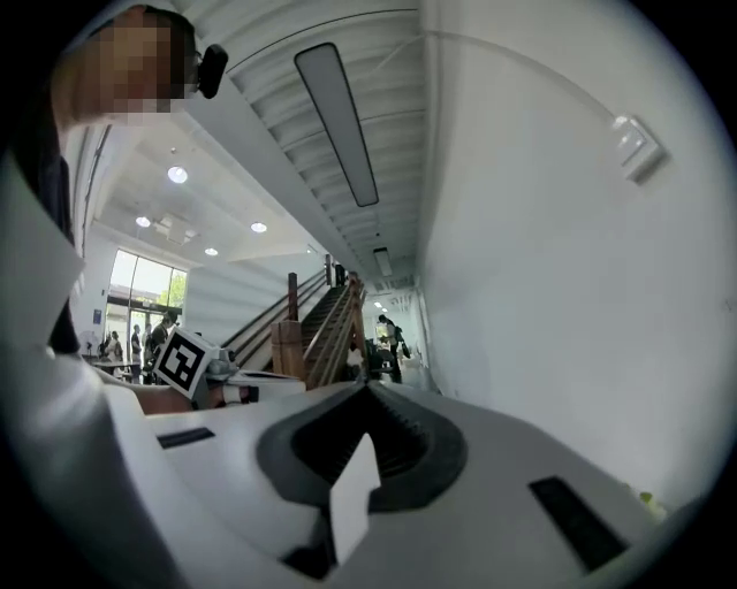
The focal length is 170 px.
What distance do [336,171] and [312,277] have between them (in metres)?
4.052

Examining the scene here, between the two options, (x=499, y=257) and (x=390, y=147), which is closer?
(x=499, y=257)

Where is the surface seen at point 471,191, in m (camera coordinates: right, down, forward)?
(0.538, -0.550, 0.766)

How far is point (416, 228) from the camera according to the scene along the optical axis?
8.865ft

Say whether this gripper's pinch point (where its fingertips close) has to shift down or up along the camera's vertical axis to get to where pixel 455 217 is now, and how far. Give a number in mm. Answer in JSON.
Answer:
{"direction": "up", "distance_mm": 598}

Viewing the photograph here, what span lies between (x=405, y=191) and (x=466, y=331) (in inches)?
66.13

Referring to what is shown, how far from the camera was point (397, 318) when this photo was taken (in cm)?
517.3

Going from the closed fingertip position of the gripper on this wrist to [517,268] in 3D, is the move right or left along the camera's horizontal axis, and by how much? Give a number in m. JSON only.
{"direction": "right", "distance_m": 0.581}

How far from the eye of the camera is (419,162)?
146.6 cm

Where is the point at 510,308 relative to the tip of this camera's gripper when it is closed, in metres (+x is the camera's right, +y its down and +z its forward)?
(0.623, 0.009, 0.532)

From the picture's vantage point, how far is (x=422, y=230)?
2401mm

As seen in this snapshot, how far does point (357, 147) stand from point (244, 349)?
2.929 metres

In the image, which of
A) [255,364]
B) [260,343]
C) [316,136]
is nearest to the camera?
[316,136]

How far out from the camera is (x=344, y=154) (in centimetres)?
97.2

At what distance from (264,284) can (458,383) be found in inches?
141.83

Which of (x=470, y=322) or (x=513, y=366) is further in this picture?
(x=470, y=322)

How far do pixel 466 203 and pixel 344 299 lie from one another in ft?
7.870

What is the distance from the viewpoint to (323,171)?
1474 mm

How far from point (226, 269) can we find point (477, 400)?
3.564 meters

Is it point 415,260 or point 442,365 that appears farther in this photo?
point 415,260

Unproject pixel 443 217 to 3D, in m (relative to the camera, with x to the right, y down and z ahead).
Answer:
(0.626, -0.654, 1.340)

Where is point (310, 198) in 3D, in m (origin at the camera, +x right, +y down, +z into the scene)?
(-0.648, -1.046, 1.685)

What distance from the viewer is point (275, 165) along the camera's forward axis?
1123mm

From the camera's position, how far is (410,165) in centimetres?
149.7

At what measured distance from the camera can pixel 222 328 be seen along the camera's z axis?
2030 mm

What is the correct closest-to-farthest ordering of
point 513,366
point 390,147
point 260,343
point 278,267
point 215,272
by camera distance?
point 513,366
point 390,147
point 215,272
point 260,343
point 278,267

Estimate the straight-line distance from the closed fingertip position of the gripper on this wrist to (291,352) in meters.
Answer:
1.204
